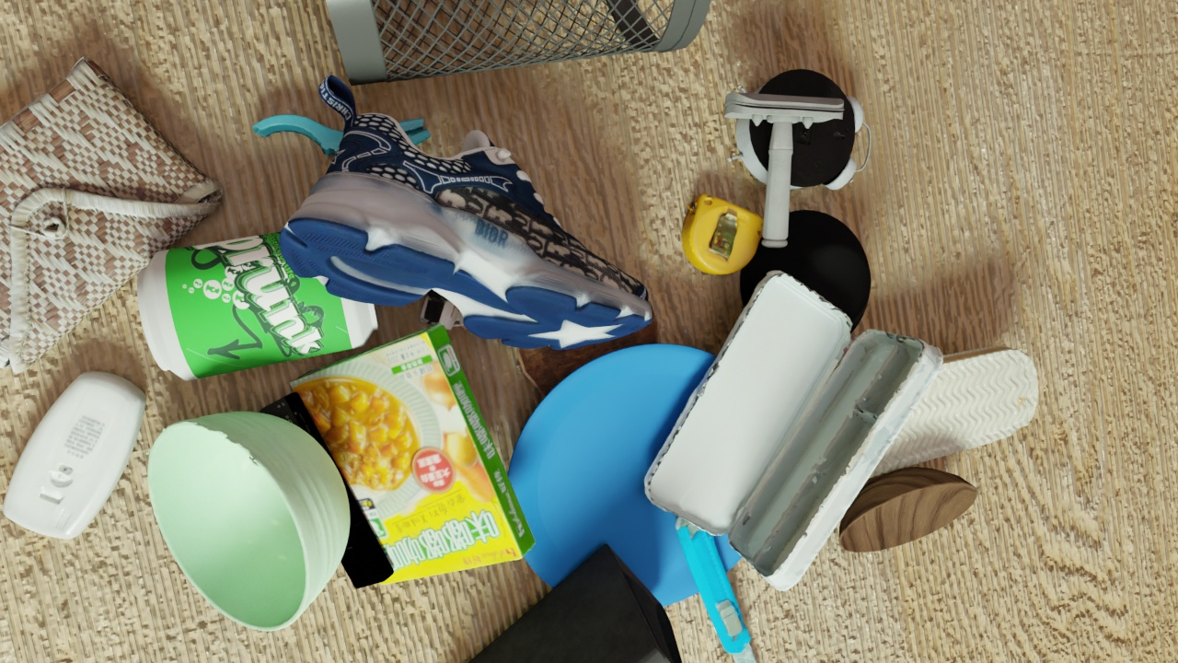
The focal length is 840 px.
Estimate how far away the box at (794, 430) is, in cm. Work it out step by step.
Edges: (925, 341), (770, 585)
Physical span across the line of sight ≈ 21.1 cm
Span in the image = √((925 − 770)² + (585 − 341)²) = 289 px
Depth = focal length × physical span ÷ span in the image = 840 × 21.1 ÷ 289 = 61.3 cm
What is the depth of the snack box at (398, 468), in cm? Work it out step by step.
Edges: (365, 351), (459, 571)
Physical span across the line of sight ≈ 16.9 cm
Span in the image = √((459 − 365)² + (571 − 351)²) = 239 px
Depth = focal length × physical span ÷ span in the image = 840 × 16.9 ÷ 239 = 59.4 cm
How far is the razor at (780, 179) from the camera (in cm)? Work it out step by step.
Edges: (780, 94), (780, 248)
Physical span across the line of sight ≈ 11.9 cm
Span in the image = 248 − 94 = 154 px
Depth = focal length × physical span ÷ span in the image = 840 × 11.9 ÷ 154 = 64.9 cm
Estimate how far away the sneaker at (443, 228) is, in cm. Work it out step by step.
Edges: (311, 188), (651, 320)
Physical span across the line of sight ≈ 24.8 cm
Span in the image = √((651 − 311)² + (320 − 188)²) = 365 px
Depth = focal length × physical span ÷ span in the image = 840 × 24.8 ÷ 365 = 57.1 cm
